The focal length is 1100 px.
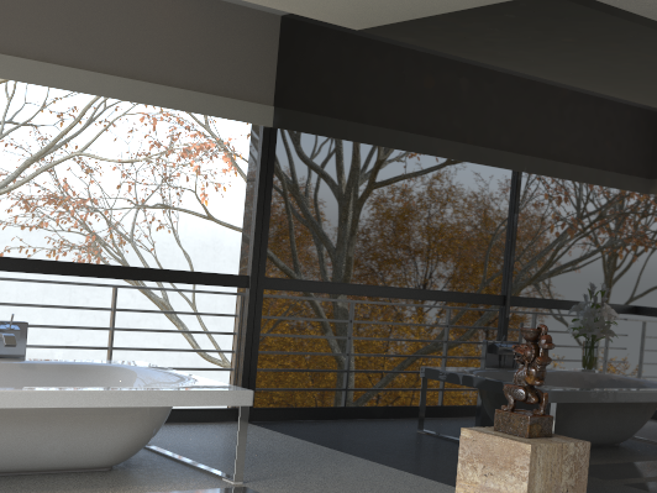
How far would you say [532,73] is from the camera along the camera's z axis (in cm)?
601

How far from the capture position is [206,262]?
9.85m

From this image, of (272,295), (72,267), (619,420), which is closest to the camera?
(619,420)

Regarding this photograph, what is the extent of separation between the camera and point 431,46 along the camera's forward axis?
6.72m

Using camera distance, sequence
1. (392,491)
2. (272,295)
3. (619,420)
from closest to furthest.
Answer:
(619,420), (392,491), (272,295)

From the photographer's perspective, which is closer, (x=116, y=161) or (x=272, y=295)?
(x=272, y=295)

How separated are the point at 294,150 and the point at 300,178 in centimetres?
23

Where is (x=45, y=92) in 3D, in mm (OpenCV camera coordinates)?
(-2291, -1245, 9022)

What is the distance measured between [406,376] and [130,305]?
338cm

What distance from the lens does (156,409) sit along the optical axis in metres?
5.80

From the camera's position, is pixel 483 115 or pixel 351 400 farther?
pixel 351 400

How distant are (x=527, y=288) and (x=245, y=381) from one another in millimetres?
2850

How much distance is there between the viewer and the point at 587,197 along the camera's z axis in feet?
18.4

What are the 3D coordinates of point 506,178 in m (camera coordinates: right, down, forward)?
(1.00, -0.38, 6.11)

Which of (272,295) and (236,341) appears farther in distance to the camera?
(236,341)

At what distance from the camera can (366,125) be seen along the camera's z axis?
719 centimetres

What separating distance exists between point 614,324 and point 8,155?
5.19 m

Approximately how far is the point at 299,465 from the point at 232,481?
0.78 m

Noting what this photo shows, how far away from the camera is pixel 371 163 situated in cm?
711

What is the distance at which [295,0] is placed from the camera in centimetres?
670

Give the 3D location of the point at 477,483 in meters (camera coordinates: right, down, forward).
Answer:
(0.50, 0.79, 3.60)

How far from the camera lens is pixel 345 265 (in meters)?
7.25

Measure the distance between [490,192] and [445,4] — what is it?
115 centimetres
